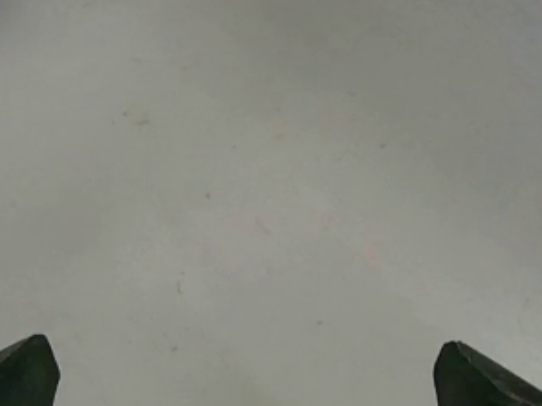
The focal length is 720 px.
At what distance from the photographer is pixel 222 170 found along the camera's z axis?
15.88 inches

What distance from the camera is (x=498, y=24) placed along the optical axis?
441mm

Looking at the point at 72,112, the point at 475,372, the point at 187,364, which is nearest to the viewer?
the point at 475,372

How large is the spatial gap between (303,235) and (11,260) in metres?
0.16

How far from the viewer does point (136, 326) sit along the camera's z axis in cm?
35.7

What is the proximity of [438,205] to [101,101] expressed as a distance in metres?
0.21

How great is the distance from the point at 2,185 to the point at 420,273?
0.24 m

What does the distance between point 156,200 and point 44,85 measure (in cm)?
11.8

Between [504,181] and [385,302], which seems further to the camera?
[504,181]

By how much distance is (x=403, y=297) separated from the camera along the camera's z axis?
1.152 ft

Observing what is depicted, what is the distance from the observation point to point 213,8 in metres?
0.47

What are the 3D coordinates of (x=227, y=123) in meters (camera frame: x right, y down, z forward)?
(-0.025, -0.045, 0.422)

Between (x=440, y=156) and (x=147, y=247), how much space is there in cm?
16.6

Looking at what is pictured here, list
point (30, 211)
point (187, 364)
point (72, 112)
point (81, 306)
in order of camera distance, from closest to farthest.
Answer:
point (187, 364)
point (81, 306)
point (30, 211)
point (72, 112)

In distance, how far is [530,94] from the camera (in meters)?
0.41

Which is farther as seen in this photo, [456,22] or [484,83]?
[456,22]

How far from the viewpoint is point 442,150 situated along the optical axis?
39.6cm

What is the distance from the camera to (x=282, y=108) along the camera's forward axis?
42.3 centimetres

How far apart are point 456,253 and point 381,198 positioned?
50 mm

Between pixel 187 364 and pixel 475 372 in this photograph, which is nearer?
pixel 475 372

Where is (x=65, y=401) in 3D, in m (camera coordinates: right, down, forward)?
(-0.100, 0.096, 0.339)

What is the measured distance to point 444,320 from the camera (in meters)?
0.34

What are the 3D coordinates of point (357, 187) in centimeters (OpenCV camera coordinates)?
(4.7, -0.8, 38.9)
